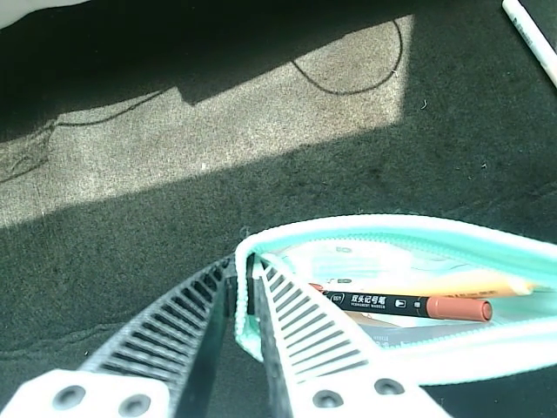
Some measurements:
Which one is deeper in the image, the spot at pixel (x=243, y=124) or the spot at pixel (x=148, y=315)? spot at pixel (x=243, y=124)
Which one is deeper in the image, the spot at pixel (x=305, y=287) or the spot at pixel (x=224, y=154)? spot at pixel (x=224, y=154)
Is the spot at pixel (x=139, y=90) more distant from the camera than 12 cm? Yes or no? yes
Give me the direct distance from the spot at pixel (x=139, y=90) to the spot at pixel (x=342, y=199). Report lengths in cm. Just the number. 15.7
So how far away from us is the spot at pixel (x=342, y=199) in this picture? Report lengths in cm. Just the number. 27.2
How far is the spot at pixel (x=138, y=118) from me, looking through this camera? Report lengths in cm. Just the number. 27.1
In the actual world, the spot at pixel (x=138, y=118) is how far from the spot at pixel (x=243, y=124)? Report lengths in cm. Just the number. 7.1
